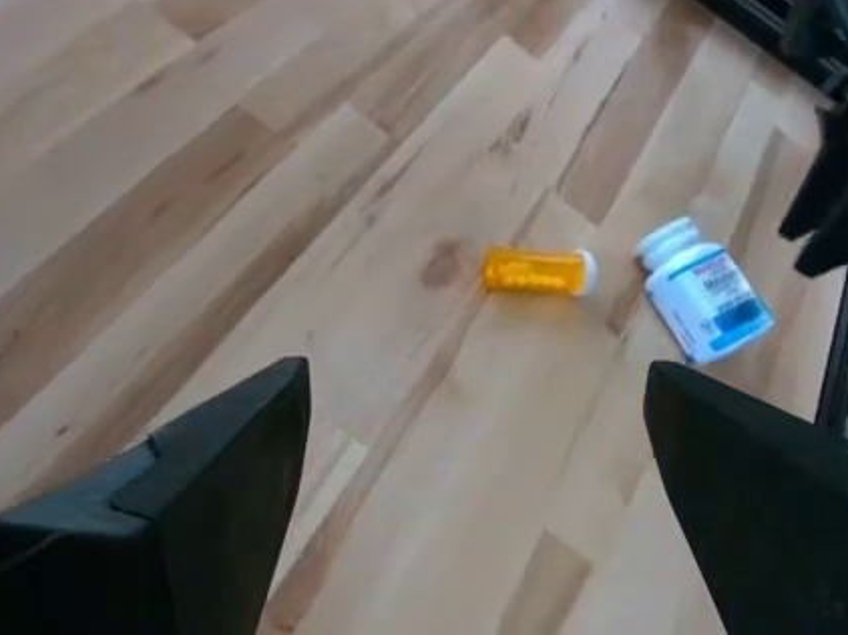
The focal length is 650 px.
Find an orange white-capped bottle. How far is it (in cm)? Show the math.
Position in the image: (519, 270)
Endpoints: (483, 268), (597, 274)
Apparent span = √((597 − 483)² + (274 − 268)²) = 114 px
Real span ≈ 6.8 cm
Depth = focal length × real span / apparent span = 650 × 6.8 / 114 = 38.8 cm
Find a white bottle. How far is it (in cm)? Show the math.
Position in the image: (716, 314)
Endpoints: (661, 227), (737, 348)
Apparent span = √((737 − 661)² + (348 − 227)²) = 143 px
Real span ≈ 8.3 cm
Depth = focal length × real span / apparent span = 650 × 8.3 / 143 = 37.7 cm
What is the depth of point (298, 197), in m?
0.362
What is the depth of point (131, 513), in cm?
5.8
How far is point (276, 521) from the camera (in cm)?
8.9
